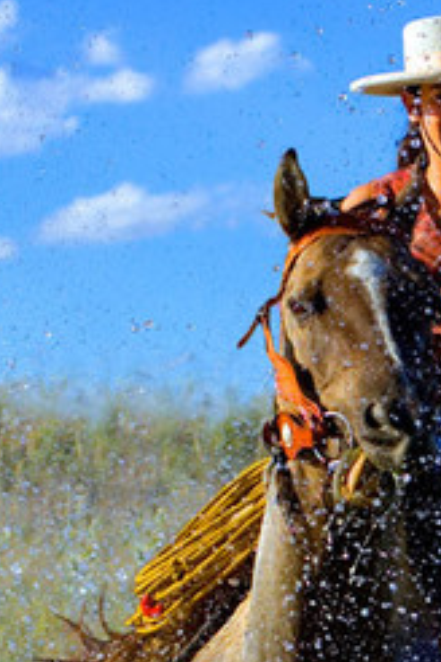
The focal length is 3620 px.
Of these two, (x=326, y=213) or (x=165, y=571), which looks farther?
(x=165, y=571)

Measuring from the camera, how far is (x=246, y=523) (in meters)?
9.47

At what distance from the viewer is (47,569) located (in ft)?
62.9

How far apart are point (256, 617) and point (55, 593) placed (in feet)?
34.3

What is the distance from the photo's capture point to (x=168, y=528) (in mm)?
19738

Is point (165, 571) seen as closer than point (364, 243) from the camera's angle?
No

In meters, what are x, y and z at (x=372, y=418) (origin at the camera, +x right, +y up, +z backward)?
(0.29, -0.17, -6.97)

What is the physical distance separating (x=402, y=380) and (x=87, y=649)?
3563mm

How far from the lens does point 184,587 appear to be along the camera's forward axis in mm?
9572

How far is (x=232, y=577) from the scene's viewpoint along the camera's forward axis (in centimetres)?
943

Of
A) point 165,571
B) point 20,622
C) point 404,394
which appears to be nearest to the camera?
point 404,394

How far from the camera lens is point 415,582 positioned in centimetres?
801

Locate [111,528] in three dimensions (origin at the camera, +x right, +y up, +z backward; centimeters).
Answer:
(-61, -110, -2018)

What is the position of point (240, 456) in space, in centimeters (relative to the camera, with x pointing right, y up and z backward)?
(13, -79, -2290)

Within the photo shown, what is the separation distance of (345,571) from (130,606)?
11305mm

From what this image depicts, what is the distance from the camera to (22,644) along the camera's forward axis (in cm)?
1742

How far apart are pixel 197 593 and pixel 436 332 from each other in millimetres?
1851

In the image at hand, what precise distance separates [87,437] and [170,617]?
42.8ft

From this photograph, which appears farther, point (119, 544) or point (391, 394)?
point (119, 544)

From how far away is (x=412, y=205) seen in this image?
8007mm

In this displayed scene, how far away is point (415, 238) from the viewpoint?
919 centimetres

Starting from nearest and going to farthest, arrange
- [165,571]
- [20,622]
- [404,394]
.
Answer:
[404,394] → [165,571] → [20,622]

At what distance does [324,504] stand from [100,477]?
1400 cm
